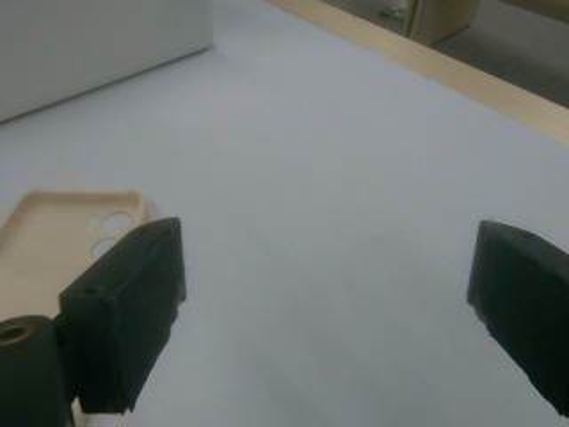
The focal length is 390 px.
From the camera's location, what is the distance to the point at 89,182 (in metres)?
0.264

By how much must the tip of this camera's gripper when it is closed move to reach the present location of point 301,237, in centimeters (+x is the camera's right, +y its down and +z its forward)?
(0.0, 0.8, 12.5)

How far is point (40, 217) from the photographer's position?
0.241m

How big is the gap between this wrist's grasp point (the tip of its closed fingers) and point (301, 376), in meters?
0.101

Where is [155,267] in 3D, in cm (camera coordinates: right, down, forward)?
(-2.7, 1.1, 8.1)

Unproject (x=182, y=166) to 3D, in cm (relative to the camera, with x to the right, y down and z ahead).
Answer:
(-7.2, -3.3, 27.5)

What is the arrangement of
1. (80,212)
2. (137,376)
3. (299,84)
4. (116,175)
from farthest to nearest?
(299,84) → (116,175) → (80,212) → (137,376)

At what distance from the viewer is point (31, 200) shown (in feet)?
0.809

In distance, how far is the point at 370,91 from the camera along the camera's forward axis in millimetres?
345

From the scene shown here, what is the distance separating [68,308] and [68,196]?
21.1cm

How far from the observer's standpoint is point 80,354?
66mm

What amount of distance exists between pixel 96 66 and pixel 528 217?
346mm

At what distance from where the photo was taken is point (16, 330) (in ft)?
0.213

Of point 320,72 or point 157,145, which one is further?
point 320,72

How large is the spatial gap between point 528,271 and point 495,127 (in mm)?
284

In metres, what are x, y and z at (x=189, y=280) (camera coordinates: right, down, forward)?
(-0.053, 0.037, 0.216)

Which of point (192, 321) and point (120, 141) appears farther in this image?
point (120, 141)

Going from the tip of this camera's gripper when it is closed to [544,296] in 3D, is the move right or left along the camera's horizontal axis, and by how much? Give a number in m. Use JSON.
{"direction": "right", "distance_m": 0.038}

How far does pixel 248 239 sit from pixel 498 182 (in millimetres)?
183

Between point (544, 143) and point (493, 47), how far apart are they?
194.8 centimetres

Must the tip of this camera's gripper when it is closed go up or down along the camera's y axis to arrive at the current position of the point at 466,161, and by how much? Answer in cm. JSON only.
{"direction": "up", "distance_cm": 4.6}

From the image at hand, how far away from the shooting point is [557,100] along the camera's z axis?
5.202 feet

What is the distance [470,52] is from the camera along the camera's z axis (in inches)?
72.74

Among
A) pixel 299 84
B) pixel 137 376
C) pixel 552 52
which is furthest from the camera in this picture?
pixel 552 52

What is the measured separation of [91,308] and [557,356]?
81 mm

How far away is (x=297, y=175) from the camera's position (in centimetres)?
27.3

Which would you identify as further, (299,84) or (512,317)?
(299,84)
